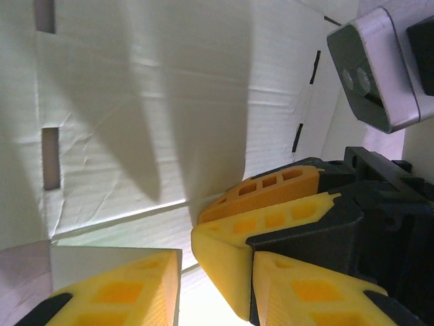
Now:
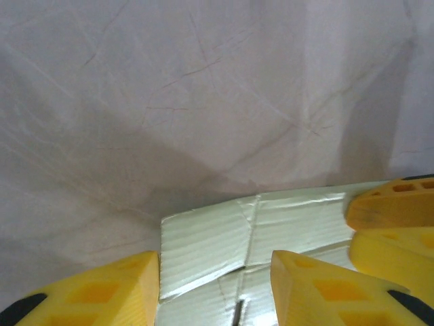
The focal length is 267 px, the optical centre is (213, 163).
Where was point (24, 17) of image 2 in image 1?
out of view
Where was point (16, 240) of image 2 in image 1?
out of view
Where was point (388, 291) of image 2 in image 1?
on the gripper
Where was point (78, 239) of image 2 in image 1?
out of view
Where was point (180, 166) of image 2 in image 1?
out of view
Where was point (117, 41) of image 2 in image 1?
out of view
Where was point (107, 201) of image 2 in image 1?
out of view
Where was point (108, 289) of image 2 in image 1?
on the gripper
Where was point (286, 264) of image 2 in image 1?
on the gripper
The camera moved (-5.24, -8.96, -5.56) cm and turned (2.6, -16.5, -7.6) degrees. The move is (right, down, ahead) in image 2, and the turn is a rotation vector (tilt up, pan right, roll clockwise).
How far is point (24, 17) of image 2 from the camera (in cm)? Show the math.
Match in image 1: out of view, so can't triangulate
Depth ≈ 6.4 cm
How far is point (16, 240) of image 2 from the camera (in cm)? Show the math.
Match in image 1: out of view, so can't triangulate
Depth ≈ 7.9 cm
